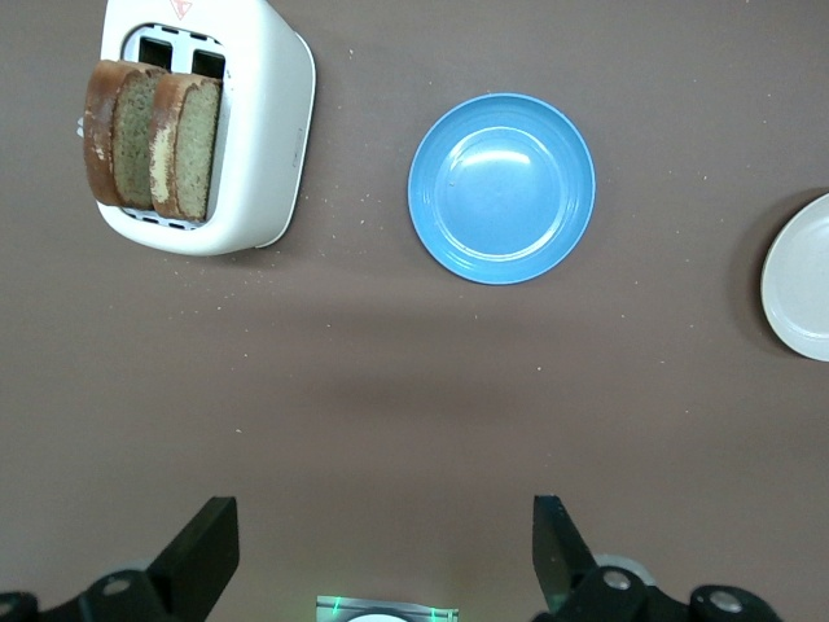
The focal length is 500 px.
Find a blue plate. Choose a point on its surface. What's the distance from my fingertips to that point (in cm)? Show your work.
Where the fingertips would meet: at (387, 507), depth ≈ 16.4 cm
Blue plate: at (501, 178), depth ≈ 54.6 cm
Forward = object depth - fingertip depth = 54.6 - 16.4 = 38.2 cm
Right of the fingertips ≈ 10.1 cm
Down from the fingertips ≈ -21.4 cm
Straight-line distance = √(forward² + right² + down²) = √(38.2² + 10.1² + (-21.4)²) = 44.9 cm
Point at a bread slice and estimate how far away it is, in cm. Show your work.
Location: (188, 97)
Edges: (173, 218), (189, 74)
Size in pixels = √((189 - 173)² + (218 - 74)²) = 145 px
Real size ≈ 10.0 cm
Distance from the camera = focal length × real size / size in pixels = 500 × 10.0 / 145 = 34.5 cm
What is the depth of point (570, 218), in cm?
54.6
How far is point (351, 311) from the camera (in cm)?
59.1
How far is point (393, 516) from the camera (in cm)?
65.2
